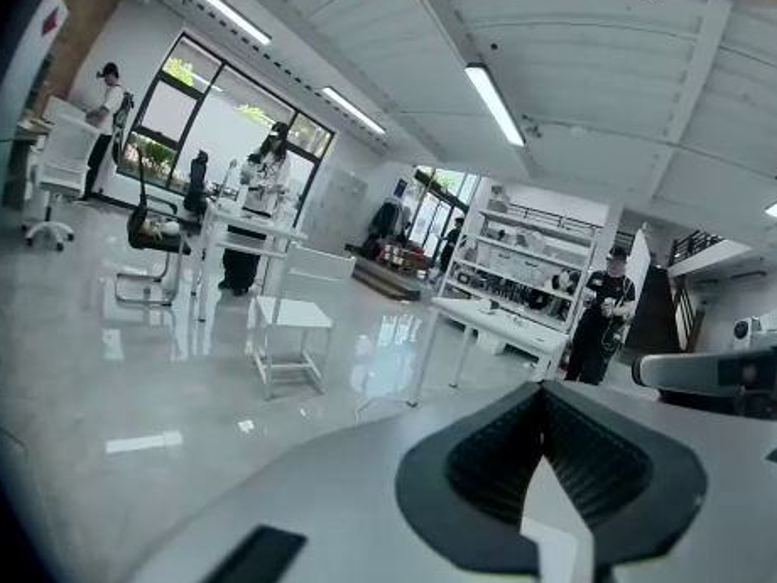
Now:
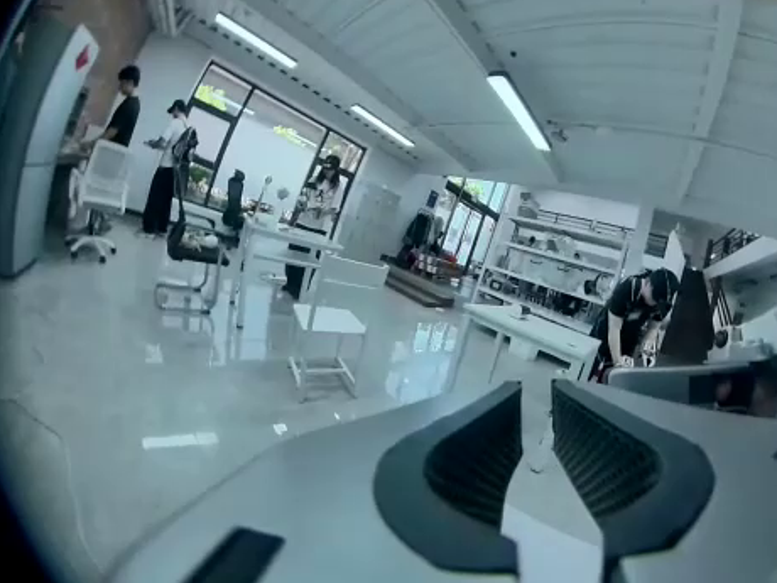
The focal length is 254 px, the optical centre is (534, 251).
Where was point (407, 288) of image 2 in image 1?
[373, 280]
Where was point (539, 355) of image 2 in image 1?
[507, 349]
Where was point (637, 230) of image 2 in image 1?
[605, 228]
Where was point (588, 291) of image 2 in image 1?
[556, 286]
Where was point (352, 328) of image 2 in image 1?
[318, 322]
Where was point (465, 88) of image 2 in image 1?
[442, 78]
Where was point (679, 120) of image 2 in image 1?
[653, 125]
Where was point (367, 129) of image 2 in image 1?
[337, 112]
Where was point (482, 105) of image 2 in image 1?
[458, 96]
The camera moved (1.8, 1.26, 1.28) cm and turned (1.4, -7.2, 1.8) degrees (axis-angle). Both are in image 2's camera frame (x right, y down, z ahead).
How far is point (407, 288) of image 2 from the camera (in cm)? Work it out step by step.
In image 1: (373, 280)
Lens distortion: too large to triangulate
Depth by eye ≈ 430.1 cm
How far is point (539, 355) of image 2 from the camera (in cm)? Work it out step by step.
In image 1: (507, 349)
Lens distortion: small
Corrected for the turn = (507, 349) rotated by (-1.4, 7.2, -1.8) degrees = (542, 356)
Disparity in x = 542 − 539 = 3 px, too small to triangulate
Depth by eye ≈ 332.1 cm
